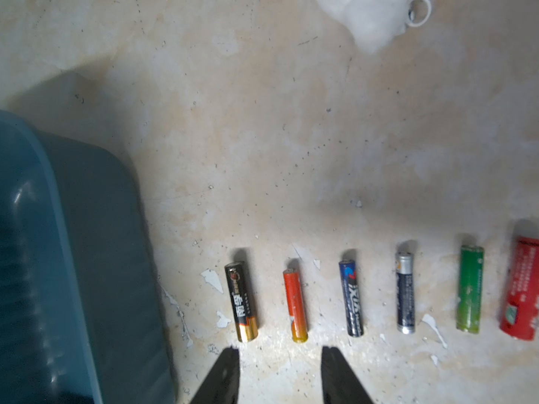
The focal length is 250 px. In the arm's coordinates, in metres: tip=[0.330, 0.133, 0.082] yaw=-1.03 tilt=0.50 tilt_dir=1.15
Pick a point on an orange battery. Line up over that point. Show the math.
Orange battery: pixel (295, 304)
Going straight down, the gripper lands at: (310, 296)
Offset right in the picture: about -0.007 m
Offset up in the picture: about -0.003 m
Picture right, in the arm's axes = (cos(yaw), sin(yaw)) = (cos(-1.03), sin(-1.03)) = (0.515, -0.857)
Picture up, in the arm's axes = (-sin(yaw), cos(yaw)) = (0.857, 0.515)
Move = offset right * picture right + offset up * picture up = -0.007 * (0.515, -0.857) + (-0.003) * (0.857, 0.515) = (-0.006, 0.004) m
New position = tip + move = (0.330, 0.133) + (-0.006, 0.004) = (0.324, 0.137) m
Length of the move = sqrt((-0.006)^2 + 0.004^2) = 0.007 m
Lined up already (within 0.02 m)? 0.007 < 0.02, so yes
